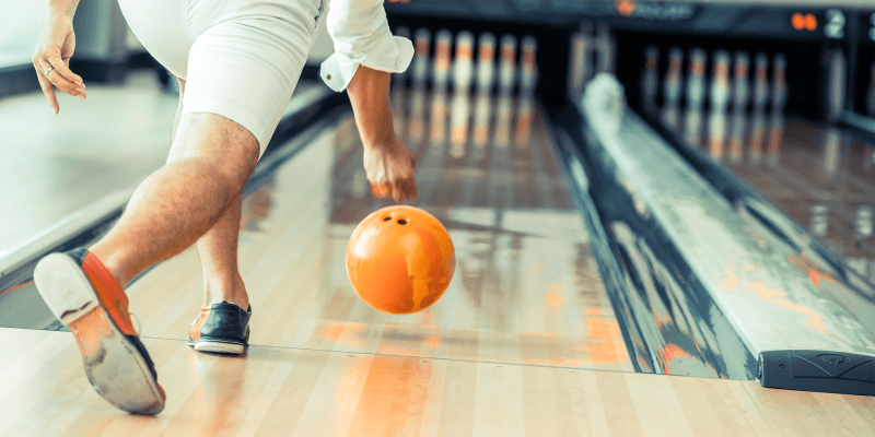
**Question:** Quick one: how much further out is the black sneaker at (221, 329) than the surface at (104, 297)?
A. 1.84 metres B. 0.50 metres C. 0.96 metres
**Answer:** B. 0.50 metres

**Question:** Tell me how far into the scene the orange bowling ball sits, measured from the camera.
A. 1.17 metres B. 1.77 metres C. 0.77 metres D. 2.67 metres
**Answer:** D. 2.67 metres

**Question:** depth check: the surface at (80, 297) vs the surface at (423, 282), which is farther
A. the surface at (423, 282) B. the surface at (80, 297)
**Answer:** A. the surface at (423, 282)

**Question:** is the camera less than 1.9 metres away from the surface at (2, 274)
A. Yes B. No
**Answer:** B. No

